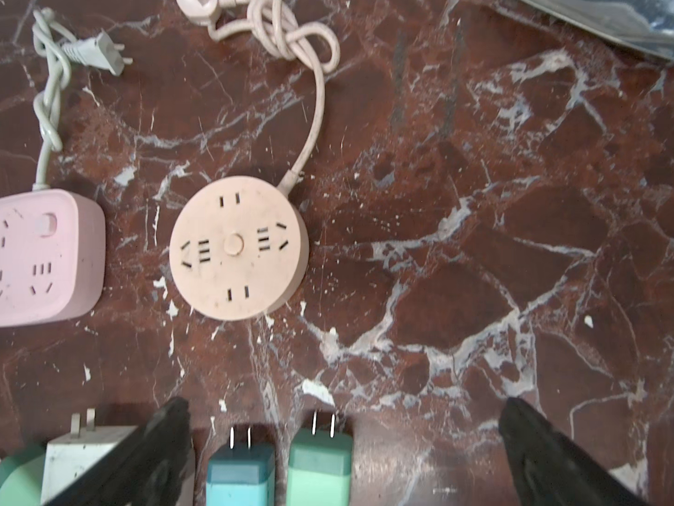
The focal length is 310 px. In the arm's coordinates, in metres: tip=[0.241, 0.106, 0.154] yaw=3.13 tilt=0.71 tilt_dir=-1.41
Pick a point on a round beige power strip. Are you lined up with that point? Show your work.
Round beige power strip: pixel (240, 247)
Spot straight below the gripper: (368, 351)
Error right in the picture ≈ -0.089 m
Error up in the picture ≈ 0.071 m
Picture right, in the arm's axes = (cos(yaw), sin(yaw)) = (cos(3.13), sin(3.13)) = (-1.000, 0.012)
Picture up, in the arm's axes = (-sin(yaw), cos(yaw)) = (-0.012, -1.000)
Move = error right * picture right + error up * picture up = -0.089 * (-1.000, 0.012) + 0.071 * (-0.012, -1.000) = (0.088, -0.072) m
New position = tip + move = (0.241, 0.106) + (0.088, -0.072) = (0.329, 0.034) m
Distance to move = sqrt(0.088^2 + (-0.072)^2) = 0.114 m
Lined up (within 0.02 m)? 0.114 >= 0.02, so no
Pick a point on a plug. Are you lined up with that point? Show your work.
Plug: pixel (95, 52)
Spot straight below the gripper: (368, 351)
Error right in the picture ≈ -0.233 m
Error up in the picture ≈ 0.240 m
Picture right, in the arm's axes = (cos(yaw), sin(yaw)) = (cos(3.13), sin(3.13)) = (-1.000, 0.012)
Picture up, in the arm's axes = (-sin(yaw), cos(yaw)) = (-0.012, -1.000)
Move = error right * picture right + error up * picture up = -0.233 * (-1.000, 0.012) + 0.240 * (-0.012, -1.000) = (0.230, -0.243) m
New position = tip + move = (0.241, 0.106) + (0.230, -0.243) = (0.471, -0.137) m
Distance to move = sqrt(0.230^2 + (-0.243)^2) = 0.335 m
Lined up (within 0.02 m)? 0.335 >= 0.02, so no
